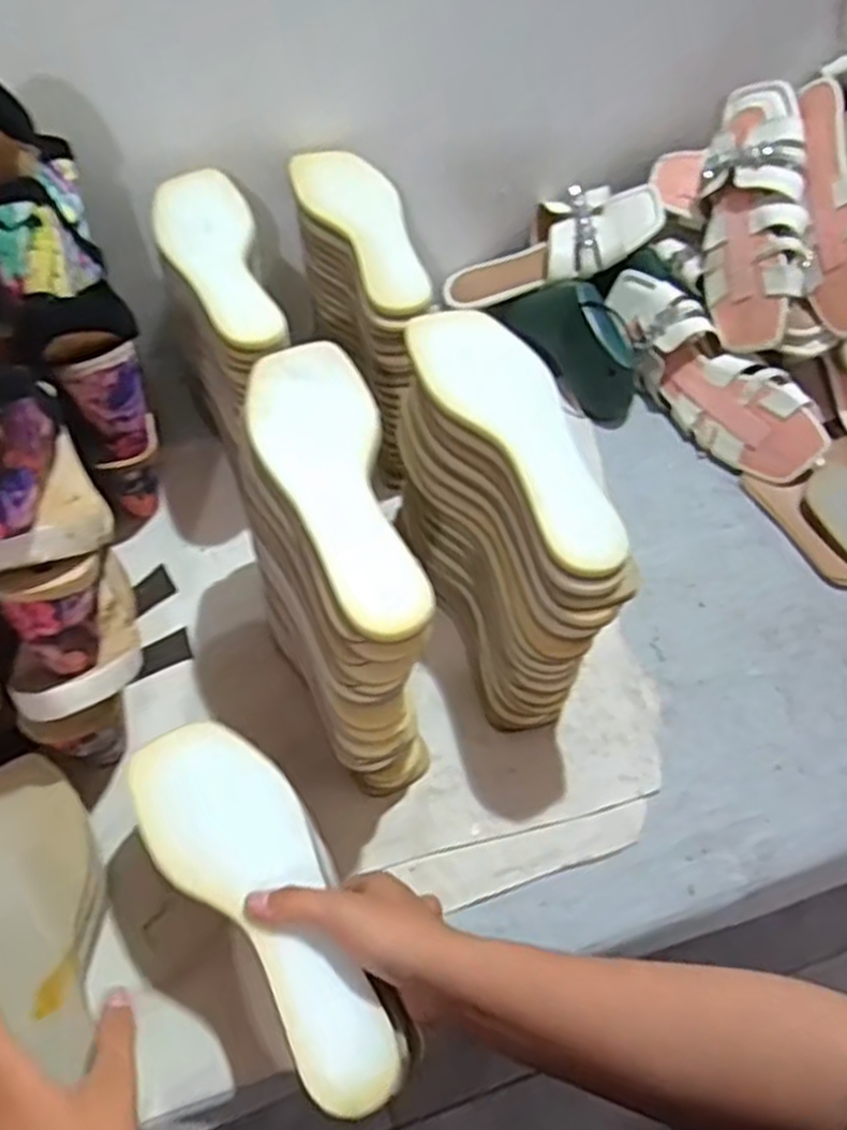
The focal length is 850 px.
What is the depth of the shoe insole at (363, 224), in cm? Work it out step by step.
Edge pixels: (313, 152), (428, 309)
Real size: about 16.6 cm
Size in the image = sqrt((428 - 313)^2 + (309 - 152)^2) = 195 px
Depth = focal length * real size / size in the image = 850 * 16.6 / 195 = 72.4 cm
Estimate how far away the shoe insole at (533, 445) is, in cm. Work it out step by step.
Edge pixels: (433, 313), (625, 560)
Real size: about 20.8 cm
Size in the image = sqrt((625 - 433)^2 + (560 - 313)^2) = 313 px
Depth = focal length * real size / size in the image = 850 * 20.8 / 313 = 56.5 cm
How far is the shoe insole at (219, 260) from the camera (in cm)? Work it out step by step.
Edge pixels: (186, 173), (243, 350)
Real size: about 15.2 cm
Size in the image = sqrt((243 - 186)^2 + (350 - 173)^2) = 186 px
Depth = focal length * real size / size in the image = 850 * 15.2 / 186 = 69.5 cm
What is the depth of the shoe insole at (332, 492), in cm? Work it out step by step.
Edge pixels: (268, 355), (422, 627)
Real size: about 19.6 cm
Size in the image = sqrt((422 - 268)^2 + (627 - 355)^2) = 313 px
Depth = focal length * real size / size in the image = 850 * 19.6 / 313 = 53.2 cm
